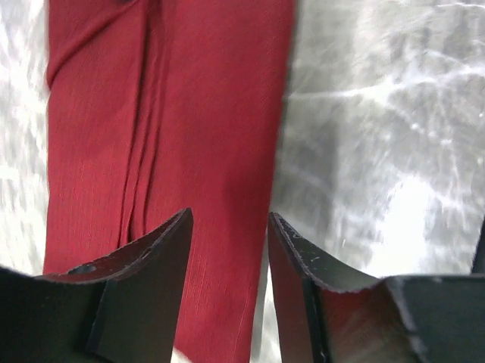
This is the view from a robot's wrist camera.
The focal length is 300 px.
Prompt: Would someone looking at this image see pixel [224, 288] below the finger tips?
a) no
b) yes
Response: b

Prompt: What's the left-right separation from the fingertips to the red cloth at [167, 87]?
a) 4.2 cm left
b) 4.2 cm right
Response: a

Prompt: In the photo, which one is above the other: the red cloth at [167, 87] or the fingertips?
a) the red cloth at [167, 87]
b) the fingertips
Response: a

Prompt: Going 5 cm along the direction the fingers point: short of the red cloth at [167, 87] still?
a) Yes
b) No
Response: a

